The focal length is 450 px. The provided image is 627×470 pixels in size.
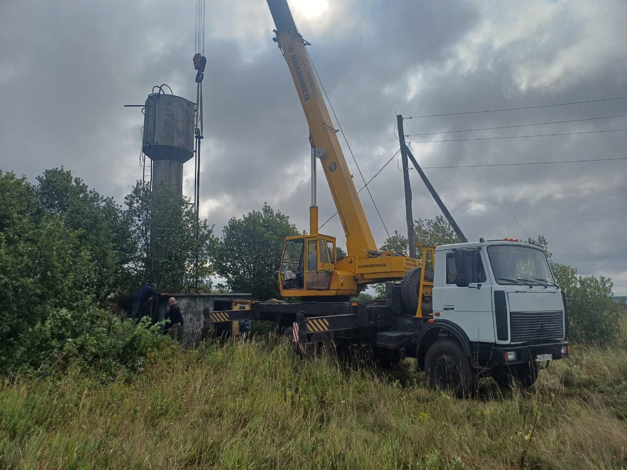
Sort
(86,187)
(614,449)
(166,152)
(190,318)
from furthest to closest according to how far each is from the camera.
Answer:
(166,152), (86,187), (190,318), (614,449)

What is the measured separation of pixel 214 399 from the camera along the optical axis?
5984 mm

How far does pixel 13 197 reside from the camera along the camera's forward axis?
43.4 feet

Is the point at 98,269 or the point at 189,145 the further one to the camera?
the point at 189,145

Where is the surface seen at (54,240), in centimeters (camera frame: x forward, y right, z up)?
(833, -474, -9)

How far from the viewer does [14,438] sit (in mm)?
4578

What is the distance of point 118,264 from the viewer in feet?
50.4

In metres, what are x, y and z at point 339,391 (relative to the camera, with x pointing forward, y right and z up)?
(6.46, 0.37, -2.22)

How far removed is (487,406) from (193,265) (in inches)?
502

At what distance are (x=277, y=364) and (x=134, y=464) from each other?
3872 millimetres

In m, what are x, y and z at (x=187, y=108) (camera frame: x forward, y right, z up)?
(19.72, -5.47, 5.47)

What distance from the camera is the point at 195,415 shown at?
17.5 feet

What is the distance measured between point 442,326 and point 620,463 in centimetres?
349

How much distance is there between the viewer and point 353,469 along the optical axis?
419cm

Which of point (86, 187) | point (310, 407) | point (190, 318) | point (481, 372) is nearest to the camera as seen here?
point (310, 407)

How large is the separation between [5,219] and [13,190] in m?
1.12

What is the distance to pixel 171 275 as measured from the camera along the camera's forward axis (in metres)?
16.1

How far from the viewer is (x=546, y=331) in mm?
7371

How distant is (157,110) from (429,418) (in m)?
17.3

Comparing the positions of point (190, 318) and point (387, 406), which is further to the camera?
point (190, 318)

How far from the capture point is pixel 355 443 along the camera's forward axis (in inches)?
182

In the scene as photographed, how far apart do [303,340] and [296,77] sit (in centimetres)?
843

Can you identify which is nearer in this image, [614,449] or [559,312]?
[614,449]
